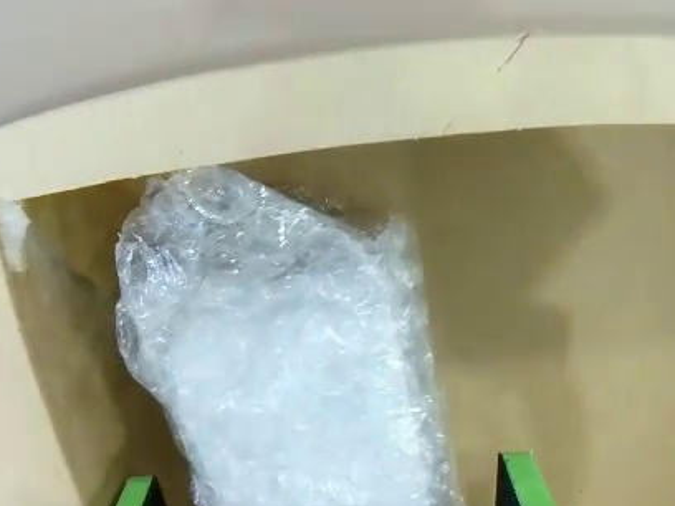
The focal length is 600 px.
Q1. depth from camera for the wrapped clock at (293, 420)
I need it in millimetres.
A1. approx. 107 mm

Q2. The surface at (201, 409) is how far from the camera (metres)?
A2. approx. 0.107 m

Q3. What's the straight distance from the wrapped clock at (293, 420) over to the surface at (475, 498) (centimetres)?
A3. approx. 12.1 cm

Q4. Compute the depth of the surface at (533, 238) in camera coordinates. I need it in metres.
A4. approx. 0.175 m

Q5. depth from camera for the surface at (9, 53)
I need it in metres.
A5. approx. 0.176 m

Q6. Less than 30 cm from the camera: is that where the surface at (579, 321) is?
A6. yes

